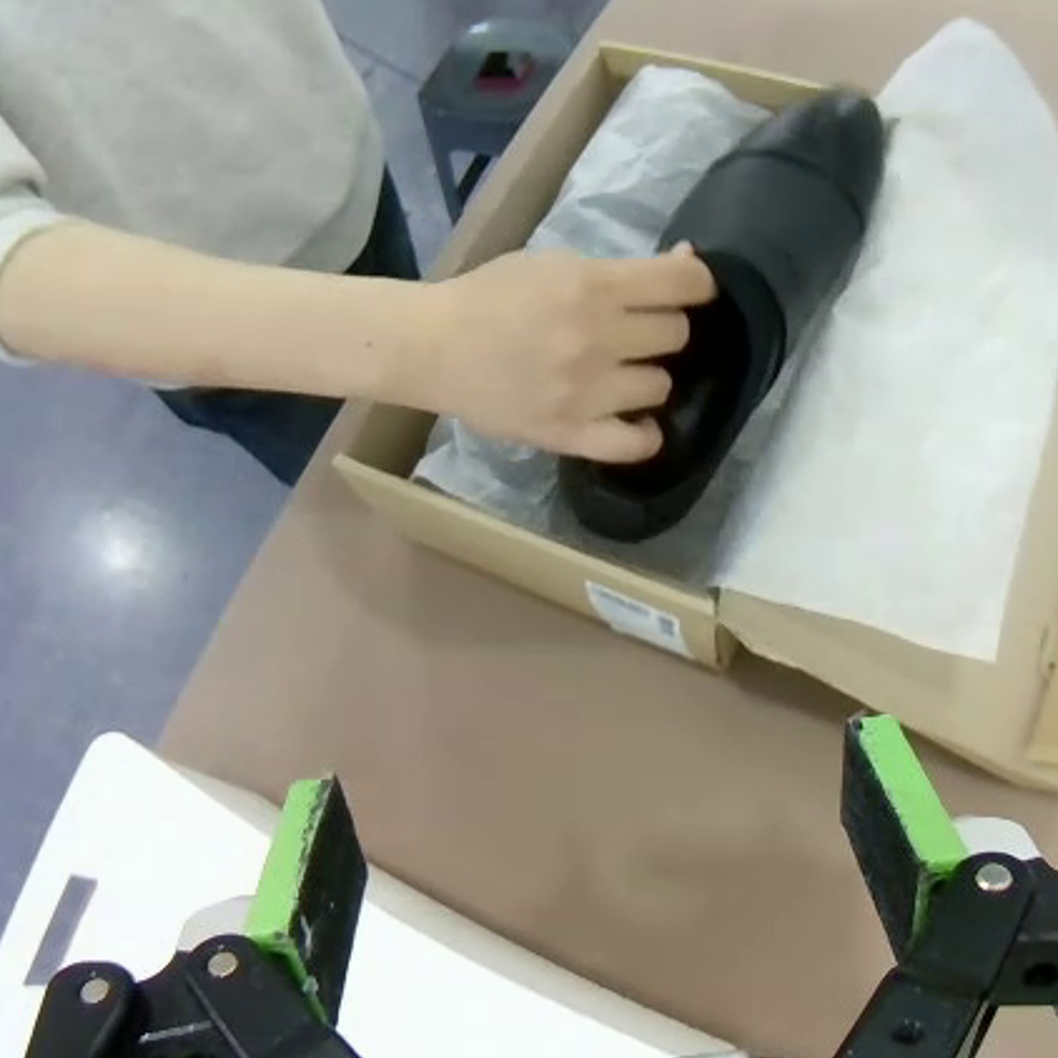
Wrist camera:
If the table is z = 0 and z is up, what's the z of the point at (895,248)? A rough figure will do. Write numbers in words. one hundred twenty-nine millimetres
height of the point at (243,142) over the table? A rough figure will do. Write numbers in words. one hundred fifteen millimetres
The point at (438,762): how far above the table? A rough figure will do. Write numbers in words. zero millimetres
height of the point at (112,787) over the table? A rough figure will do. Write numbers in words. one hundred thirty-four millimetres
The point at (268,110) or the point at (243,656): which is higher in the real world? the point at (268,110)
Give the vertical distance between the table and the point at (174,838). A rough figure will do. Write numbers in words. thirty-one millimetres
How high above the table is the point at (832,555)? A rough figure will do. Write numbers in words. one hundred sixteen millimetres
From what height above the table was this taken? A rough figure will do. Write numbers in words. five hundred eight millimetres
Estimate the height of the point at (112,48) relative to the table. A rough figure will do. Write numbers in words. two hundred forty-four millimetres
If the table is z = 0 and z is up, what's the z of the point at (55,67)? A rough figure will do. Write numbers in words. two hundred sixty-two millimetres
